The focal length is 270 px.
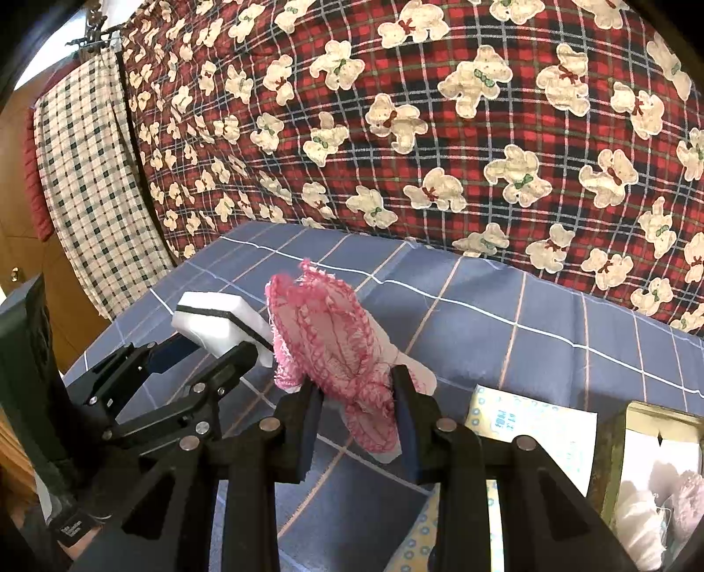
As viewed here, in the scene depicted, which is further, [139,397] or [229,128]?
[229,128]

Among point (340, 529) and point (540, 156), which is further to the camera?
point (540, 156)

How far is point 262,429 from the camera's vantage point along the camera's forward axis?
7.4cm

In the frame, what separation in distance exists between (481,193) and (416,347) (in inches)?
7.34

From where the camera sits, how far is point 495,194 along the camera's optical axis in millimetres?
255

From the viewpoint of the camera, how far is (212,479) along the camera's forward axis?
61mm

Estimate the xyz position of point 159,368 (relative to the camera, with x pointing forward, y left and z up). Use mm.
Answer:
(146, 134, -45)

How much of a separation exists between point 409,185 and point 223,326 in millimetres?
266

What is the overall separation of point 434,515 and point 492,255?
12.04 inches

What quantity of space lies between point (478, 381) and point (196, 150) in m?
0.722

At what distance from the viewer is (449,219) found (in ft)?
1.019

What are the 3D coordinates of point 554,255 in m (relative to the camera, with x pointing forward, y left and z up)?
(0.264, -0.246, 0.058)

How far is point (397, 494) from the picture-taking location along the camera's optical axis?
0.147 m

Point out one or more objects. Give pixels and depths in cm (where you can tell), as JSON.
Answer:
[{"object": "printed packet", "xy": [528, 422], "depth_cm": 12.0}, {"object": "cloth", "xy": [331, 334], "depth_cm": 11.2}, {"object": "open box", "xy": [651, 435]}]

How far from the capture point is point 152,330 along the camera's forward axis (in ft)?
1.003

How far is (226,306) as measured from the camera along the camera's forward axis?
0.142 meters

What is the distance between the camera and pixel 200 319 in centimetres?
14.2

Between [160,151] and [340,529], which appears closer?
[340,529]
